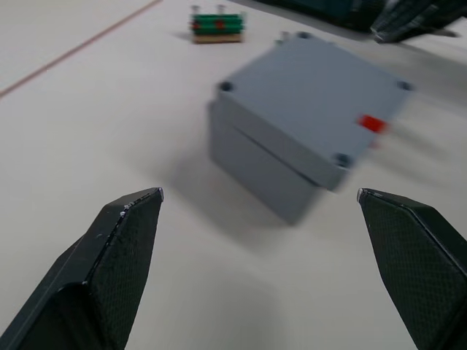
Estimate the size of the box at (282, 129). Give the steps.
Actual span: about 9.7 cm
Endpoints: (239, 182), (347, 52)
Span in the image = sqrt((347 - 239)^2 + (182 - 52)^2) = 169 px
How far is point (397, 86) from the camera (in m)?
0.151
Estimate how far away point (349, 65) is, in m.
0.159
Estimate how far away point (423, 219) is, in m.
0.070
